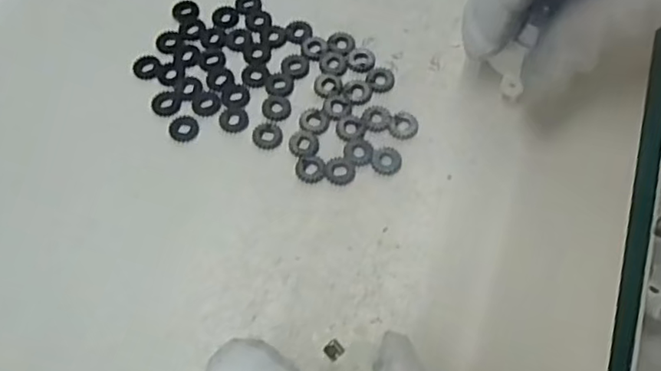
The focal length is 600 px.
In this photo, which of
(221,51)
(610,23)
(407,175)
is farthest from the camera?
(221,51)

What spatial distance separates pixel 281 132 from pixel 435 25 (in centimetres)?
7.8

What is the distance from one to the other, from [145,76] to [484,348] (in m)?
0.16

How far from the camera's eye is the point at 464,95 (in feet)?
0.74

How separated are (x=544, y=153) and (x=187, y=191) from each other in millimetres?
126

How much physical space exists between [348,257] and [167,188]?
68 mm

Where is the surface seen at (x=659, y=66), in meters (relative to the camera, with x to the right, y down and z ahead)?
(0.124, -0.045, 0.228)

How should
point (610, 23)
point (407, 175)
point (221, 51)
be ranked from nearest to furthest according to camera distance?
point (610, 23)
point (407, 175)
point (221, 51)

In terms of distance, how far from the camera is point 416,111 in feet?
0.73

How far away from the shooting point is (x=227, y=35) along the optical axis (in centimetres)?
23.9

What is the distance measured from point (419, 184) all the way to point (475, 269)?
0.04 meters

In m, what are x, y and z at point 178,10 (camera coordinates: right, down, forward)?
(-0.062, -0.071, 0.245)

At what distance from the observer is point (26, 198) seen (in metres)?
0.21

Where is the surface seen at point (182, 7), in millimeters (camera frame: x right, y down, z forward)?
(-60, -72, 245)

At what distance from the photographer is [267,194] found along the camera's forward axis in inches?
8.26

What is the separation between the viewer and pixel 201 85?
9.03 inches

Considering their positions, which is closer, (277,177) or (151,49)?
(277,177)

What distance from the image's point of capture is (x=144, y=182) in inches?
8.35

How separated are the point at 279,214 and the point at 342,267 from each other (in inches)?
1.13

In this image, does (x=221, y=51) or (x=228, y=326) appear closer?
(x=228, y=326)

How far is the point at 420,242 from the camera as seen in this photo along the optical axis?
0.20 metres

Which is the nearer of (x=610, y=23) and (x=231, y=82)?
(x=610, y=23)

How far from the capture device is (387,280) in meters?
0.20
